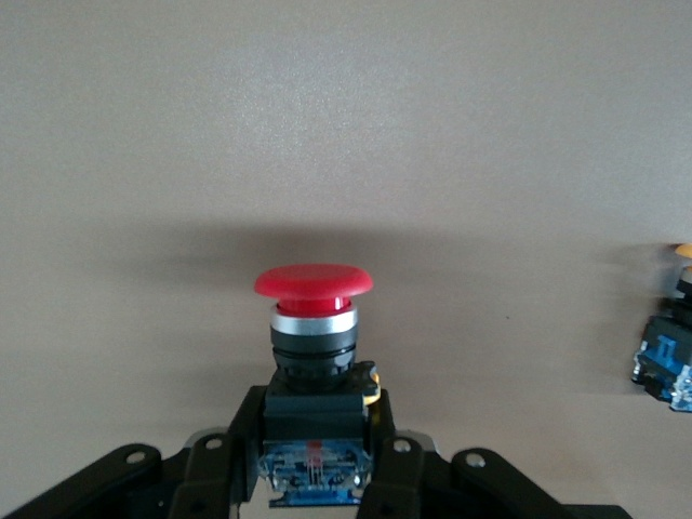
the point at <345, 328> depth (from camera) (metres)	0.137
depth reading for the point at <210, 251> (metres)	0.200
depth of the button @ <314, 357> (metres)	0.135
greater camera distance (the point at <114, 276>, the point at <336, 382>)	point at <114, 276>
